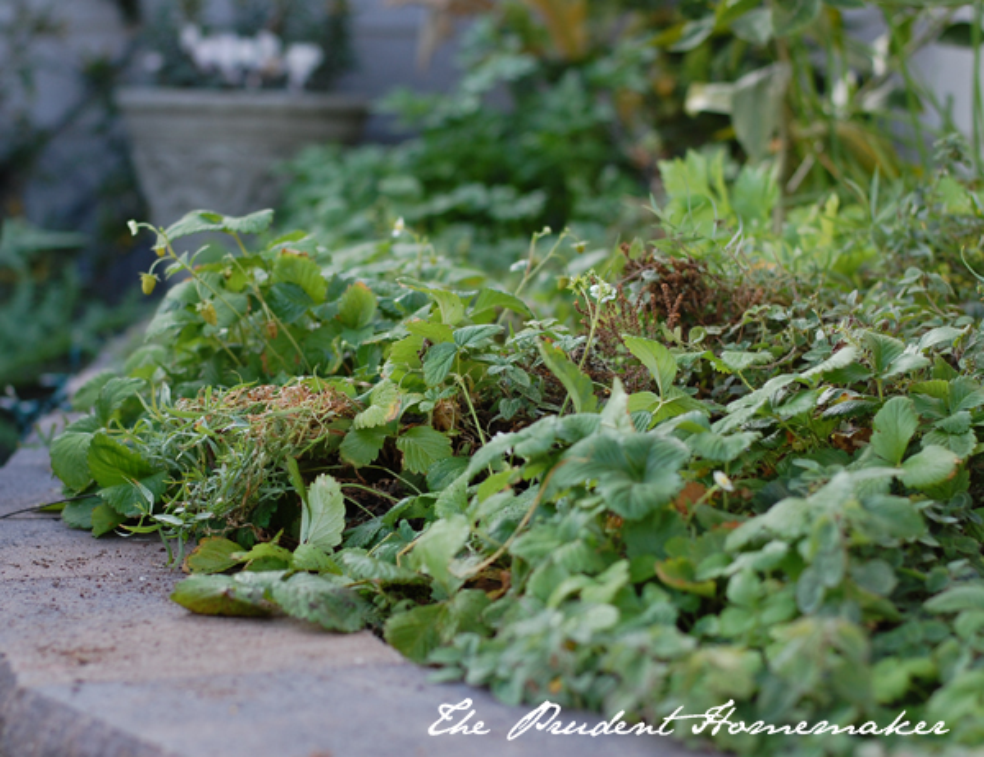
Query: How far back from the lens is the green leaf @ (625, 471)? Roughly is fine.
Result: It's about 71 cm away.
Query: Estimate how far from the lens the stone planter is. Roughly is fine.
Result: Somewhere near 247 cm.
Query: How long is the stone planter, as best you can tell? Roughly is fine.
Result: I'd say 44 cm.
